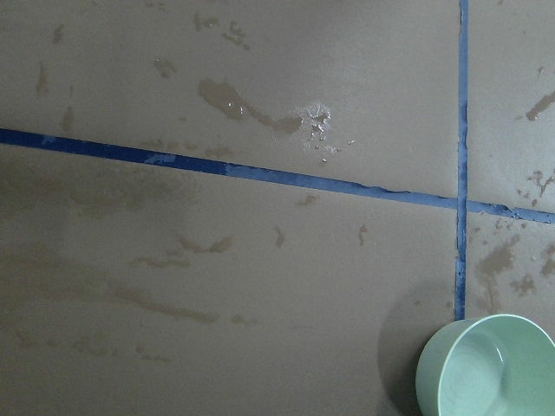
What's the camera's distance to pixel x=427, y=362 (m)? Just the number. 0.310
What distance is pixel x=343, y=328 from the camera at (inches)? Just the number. 12.4
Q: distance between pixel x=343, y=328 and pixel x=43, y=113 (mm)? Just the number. 267
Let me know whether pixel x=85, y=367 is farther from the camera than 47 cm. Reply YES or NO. NO
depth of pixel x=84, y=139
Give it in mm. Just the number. 278
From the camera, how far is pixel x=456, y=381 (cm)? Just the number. 33.2
